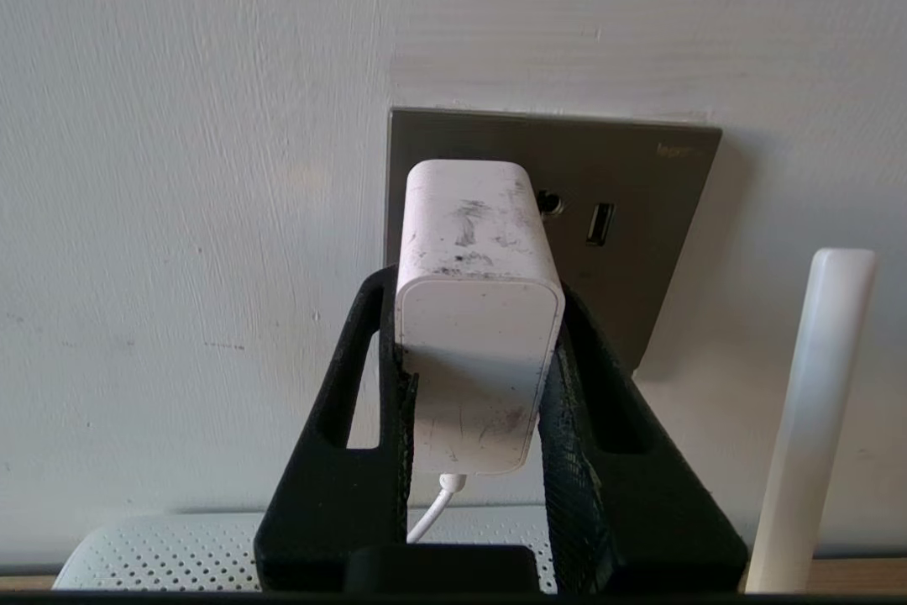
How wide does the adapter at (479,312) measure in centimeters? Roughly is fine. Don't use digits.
three centimetres
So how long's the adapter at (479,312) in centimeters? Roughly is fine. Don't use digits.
seven centimetres
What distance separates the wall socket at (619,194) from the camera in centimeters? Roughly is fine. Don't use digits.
fifteen centimetres
